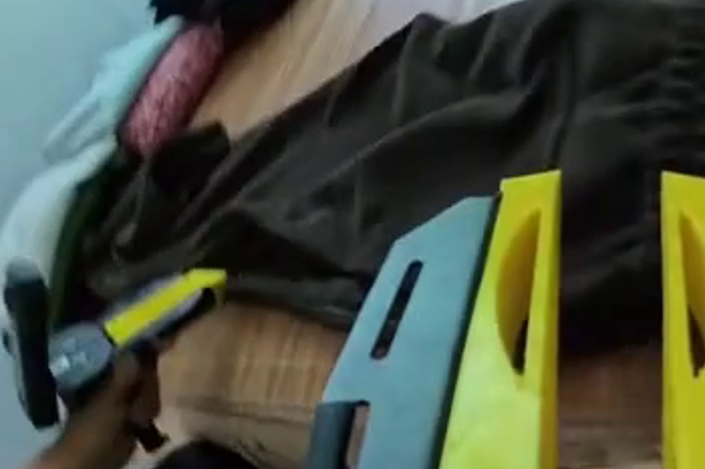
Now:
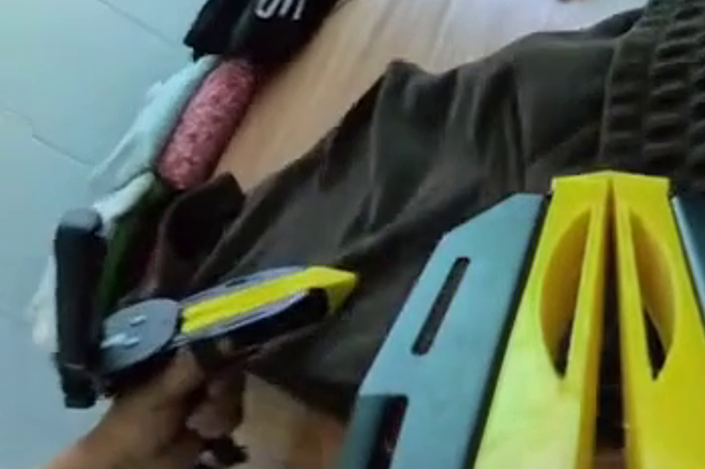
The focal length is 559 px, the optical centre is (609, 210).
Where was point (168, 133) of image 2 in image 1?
[132, 97]
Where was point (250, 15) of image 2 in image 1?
out of view
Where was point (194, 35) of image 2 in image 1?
out of view
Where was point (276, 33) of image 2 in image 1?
out of view
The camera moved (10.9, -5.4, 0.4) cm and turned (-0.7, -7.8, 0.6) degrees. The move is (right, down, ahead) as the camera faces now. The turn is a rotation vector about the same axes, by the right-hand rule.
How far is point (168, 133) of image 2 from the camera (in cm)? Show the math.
Same point in image 1: (132, 97)
Lens distortion: too large to triangulate
Depth ≈ 91.1 cm
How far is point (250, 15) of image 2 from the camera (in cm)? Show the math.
Same point in image 1: out of view, so can't triangulate
Depth ≈ 89.2 cm
